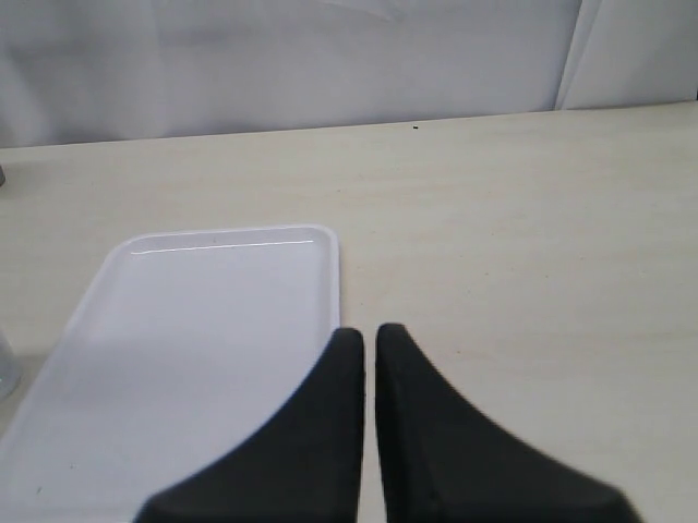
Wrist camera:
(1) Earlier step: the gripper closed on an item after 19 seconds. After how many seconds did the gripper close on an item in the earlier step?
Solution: 19 seconds
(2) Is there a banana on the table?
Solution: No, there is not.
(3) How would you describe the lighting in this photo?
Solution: The scene is lit fairly evenly, with soft light and no harsh shadows on the table.
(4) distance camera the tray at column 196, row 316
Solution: 40.5 centimeters
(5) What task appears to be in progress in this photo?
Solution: No specific task is evident, as the gripper is simply positioned above a table and holds nothing visible.
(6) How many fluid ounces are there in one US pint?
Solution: There are 16 US fluid ounces in one US pint.
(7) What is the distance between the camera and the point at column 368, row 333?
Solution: 37.8 centimeters
